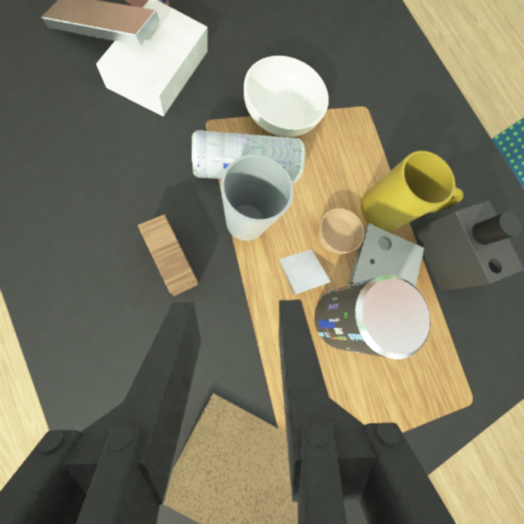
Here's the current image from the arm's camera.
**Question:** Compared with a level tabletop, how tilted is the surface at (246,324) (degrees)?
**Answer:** 1°

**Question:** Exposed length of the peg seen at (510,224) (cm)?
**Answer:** 3.3cm

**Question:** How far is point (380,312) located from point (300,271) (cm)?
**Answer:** 12.1cm

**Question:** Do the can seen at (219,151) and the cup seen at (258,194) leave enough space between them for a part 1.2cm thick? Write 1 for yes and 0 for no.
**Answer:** 1

